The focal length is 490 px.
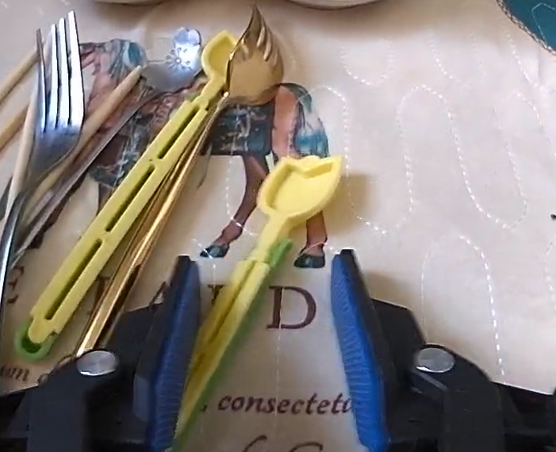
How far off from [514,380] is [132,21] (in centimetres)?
20.3

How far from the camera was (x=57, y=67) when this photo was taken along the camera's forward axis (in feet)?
0.575

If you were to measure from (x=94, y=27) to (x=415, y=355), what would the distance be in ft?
0.643

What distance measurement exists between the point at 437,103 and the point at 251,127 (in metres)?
0.066

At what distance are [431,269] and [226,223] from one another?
0.194 ft

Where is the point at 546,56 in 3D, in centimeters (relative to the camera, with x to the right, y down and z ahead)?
(11.4, -6.7, 17.5)

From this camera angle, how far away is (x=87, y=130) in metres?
0.161

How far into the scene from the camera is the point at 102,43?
0.193 metres

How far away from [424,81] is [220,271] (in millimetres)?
102

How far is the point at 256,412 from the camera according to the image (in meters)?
0.111

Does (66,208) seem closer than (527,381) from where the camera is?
No

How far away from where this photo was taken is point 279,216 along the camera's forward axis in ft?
0.440

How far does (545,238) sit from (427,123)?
0.183ft

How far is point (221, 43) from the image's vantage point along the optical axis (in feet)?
0.575

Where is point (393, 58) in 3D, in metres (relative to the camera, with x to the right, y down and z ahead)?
(0.045, -0.063, 0.176)

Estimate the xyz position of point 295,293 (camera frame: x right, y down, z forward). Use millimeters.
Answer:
(5, 18, 128)

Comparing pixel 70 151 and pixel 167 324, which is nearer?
pixel 167 324

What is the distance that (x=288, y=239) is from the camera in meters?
0.134

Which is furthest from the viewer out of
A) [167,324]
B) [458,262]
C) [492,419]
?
[458,262]

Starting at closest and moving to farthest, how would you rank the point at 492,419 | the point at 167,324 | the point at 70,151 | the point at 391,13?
the point at 492,419 → the point at 167,324 → the point at 70,151 → the point at 391,13

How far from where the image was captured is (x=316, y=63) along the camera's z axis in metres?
0.177

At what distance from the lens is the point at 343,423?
0.355 ft

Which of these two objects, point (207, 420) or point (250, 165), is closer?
point (207, 420)
